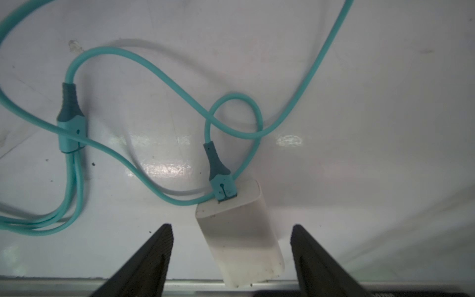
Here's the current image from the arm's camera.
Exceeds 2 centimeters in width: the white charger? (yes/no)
yes
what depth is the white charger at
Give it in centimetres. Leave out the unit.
10.5
